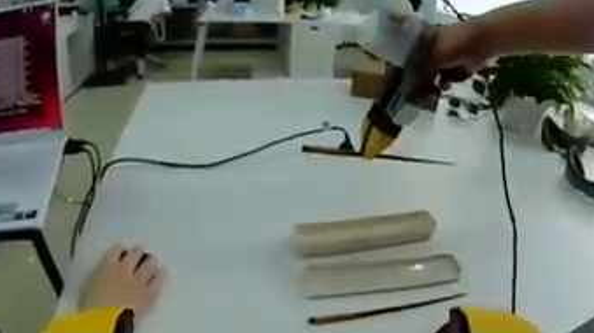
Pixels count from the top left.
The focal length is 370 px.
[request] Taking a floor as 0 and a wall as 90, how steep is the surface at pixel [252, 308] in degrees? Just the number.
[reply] 0
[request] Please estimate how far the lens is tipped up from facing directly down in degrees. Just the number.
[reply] 61
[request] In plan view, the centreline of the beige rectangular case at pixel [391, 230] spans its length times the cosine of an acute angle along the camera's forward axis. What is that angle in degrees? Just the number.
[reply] 76
